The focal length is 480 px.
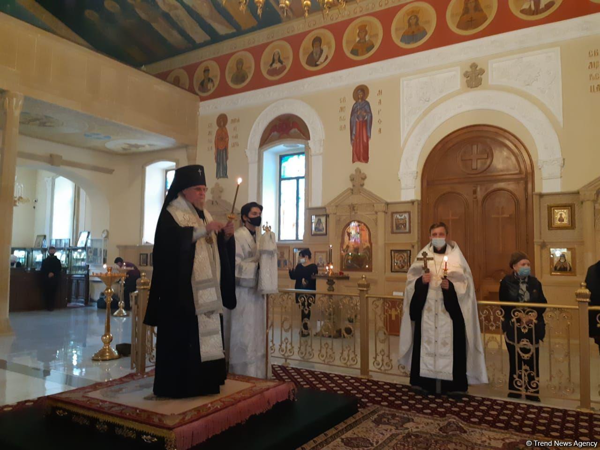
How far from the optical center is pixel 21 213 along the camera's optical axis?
61.6 ft

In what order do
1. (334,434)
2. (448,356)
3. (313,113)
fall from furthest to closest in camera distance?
(313,113) > (448,356) > (334,434)

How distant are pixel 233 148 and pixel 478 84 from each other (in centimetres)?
606

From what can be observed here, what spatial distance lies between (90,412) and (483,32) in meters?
9.17

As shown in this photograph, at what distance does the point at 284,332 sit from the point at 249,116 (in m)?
5.67

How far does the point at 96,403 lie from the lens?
3.61 metres

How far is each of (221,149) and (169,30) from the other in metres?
3.52

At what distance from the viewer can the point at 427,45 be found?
982 cm

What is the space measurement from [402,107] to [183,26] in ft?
21.0

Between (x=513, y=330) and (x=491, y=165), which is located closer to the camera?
(x=513, y=330)

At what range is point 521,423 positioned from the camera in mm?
4219

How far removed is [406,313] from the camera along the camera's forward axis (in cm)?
534

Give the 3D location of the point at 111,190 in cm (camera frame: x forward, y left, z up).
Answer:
(1487, 583, 108)

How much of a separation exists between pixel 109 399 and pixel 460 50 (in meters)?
8.77

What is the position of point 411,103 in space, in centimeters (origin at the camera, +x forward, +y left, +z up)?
(991, -230, 250)

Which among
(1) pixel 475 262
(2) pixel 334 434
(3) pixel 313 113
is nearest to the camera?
(2) pixel 334 434

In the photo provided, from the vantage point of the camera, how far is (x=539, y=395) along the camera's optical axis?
4926 millimetres

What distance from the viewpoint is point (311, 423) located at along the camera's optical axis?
371cm

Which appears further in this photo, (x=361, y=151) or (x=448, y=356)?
(x=361, y=151)

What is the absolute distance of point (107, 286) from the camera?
695cm

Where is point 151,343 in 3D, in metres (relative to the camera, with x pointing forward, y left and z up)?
(6.22, 1.92, -1.53)

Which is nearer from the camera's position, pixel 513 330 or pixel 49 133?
pixel 513 330

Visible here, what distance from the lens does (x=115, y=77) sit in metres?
11.0
